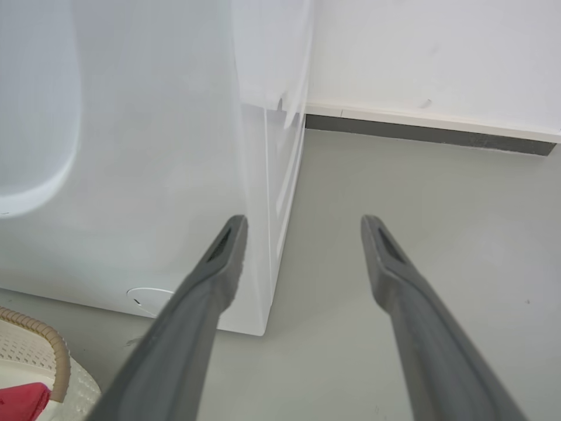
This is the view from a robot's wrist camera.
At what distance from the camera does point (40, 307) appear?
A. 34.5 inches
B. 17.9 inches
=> B.
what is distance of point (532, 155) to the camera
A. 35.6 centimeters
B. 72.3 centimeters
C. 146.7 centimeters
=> B.
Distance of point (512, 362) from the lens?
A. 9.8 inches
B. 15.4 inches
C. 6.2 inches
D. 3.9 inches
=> B.
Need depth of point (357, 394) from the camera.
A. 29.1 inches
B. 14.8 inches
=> B.
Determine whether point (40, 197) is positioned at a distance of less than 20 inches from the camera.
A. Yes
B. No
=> A.
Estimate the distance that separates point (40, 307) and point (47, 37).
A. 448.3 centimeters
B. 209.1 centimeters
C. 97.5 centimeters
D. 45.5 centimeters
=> D.
